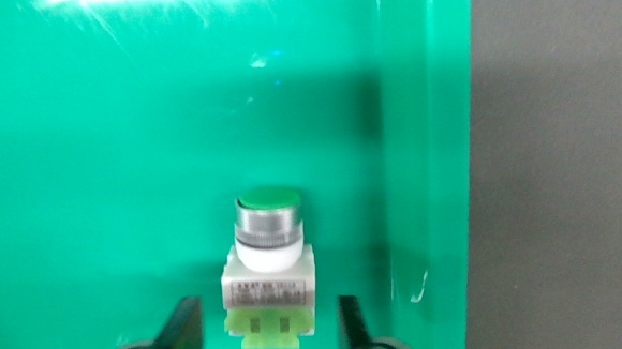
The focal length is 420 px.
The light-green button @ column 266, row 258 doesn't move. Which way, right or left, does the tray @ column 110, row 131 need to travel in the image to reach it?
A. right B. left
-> A
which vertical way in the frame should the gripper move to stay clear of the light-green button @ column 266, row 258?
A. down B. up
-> A
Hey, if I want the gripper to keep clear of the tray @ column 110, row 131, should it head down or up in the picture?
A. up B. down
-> B
